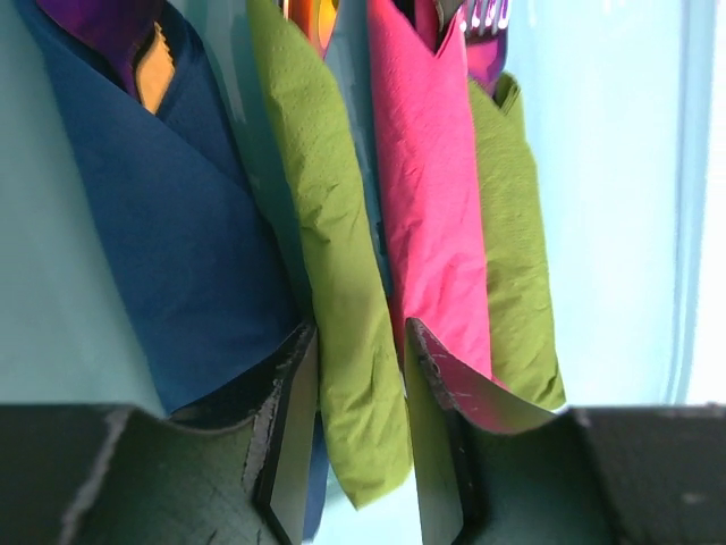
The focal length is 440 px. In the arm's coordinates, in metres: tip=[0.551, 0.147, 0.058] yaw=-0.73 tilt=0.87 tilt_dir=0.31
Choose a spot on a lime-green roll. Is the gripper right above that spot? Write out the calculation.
Lime-green roll: pixel (340, 284)
Going straight down, the gripper lands at: (361, 328)
Offset right in the picture ≈ -0.010 m
Offset up in the picture ≈ 0.017 m
Picture right, in the arm's axes = (cos(yaw), sin(yaw)) = (cos(-0.73), sin(-0.73)) = (0.745, -0.667)
Picture up, in the arm's axes = (-sin(yaw), cos(yaw)) = (0.667, 0.745)
Move = offset right × picture right + offset up × picture up = -0.010 × (0.745, -0.667) + 0.017 × (0.667, 0.745) = (0.004, 0.019) m
Target = tip + move = (0.551, 0.147) + (0.004, 0.019) = (0.555, 0.166) m
Distance to move = √(0.004² + 0.019²) = 0.019 m
Lined up (within 0.02 m)? 0.019 < 0.02, so yes
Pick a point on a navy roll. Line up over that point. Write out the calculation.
Navy roll: pixel (170, 227)
Going straight down, the gripper lands at: (361, 328)
Offset right in the picture ≈ -0.055 m
Offset up in the picture ≈ 0.035 m
Picture right, in the arm's axes = (cos(yaw), sin(yaw)) = (cos(-0.73), sin(-0.73)) = (0.745, -0.667)
Picture up, in the arm's axes = (-sin(yaw), cos(yaw)) = (0.667, 0.745)
Move = offset right × picture right + offset up × picture up = -0.055 × (0.745, -0.667) + 0.035 × (0.667, 0.745) = (-0.018, 0.063) m
Target = tip + move = (0.551, 0.147) + (-0.018, 0.063) = (0.533, 0.210) m
Distance to move = √((-0.018)² + 0.063²) = 0.066 m
Lined up already (within 0.02 m)? 0.066 ≥ 0.02, so no
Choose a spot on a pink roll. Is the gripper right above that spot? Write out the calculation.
Pink roll: pixel (431, 204)
Going straight down, the gripper lands at: (361, 328)
Offset right in the picture ≈ 0.038 m
Offset up in the picture ≈ 0.041 m
Picture right, in the arm's axes = (cos(yaw), sin(yaw)) = (cos(-0.73), sin(-0.73)) = (0.745, -0.667)
Picture up, in the arm's axes = (-sin(yaw), cos(yaw)) = (0.667, 0.745)
Move = offset right × picture right + offset up × picture up = 0.038 × (0.745, -0.667) + 0.041 × (0.667, 0.745) = (0.056, 0.005) m
Target = tip + move = (0.551, 0.147) + (0.056, 0.005) = (0.607, 0.152) m
Distance to move = √(0.056² + 0.005²) = 0.056 m
Lined up (within 0.02 m)? 0.056 ≥ 0.02, so no
